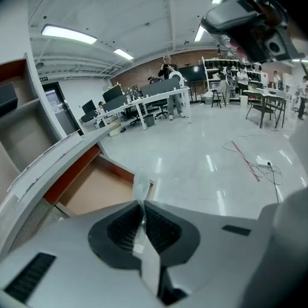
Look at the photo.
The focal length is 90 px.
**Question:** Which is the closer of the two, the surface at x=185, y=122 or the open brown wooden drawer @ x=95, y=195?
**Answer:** The open brown wooden drawer @ x=95, y=195.

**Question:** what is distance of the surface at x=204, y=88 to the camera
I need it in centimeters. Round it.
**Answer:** About 352 centimeters.

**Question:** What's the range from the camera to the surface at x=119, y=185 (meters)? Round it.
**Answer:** About 0.27 meters.

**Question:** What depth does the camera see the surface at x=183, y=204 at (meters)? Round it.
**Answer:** About 0.69 meters.

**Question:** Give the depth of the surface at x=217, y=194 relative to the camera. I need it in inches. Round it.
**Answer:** About 26 inches.

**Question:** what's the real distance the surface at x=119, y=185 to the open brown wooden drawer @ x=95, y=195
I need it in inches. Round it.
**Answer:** About 3 inches.

